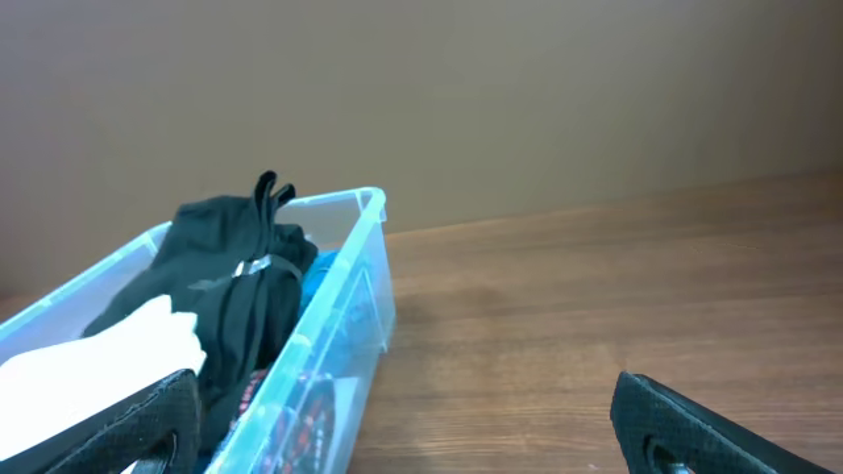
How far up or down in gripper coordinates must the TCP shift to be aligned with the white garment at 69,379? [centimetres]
down 11.6 cm
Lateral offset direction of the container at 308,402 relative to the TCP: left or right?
left
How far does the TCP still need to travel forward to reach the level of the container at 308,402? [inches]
around 4.4 in
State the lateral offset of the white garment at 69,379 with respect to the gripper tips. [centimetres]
left 21.3 cm
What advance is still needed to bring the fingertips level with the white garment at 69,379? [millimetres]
around 125 mm
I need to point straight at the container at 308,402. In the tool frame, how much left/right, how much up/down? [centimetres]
left 6.3 cm, then down 11.8 cm
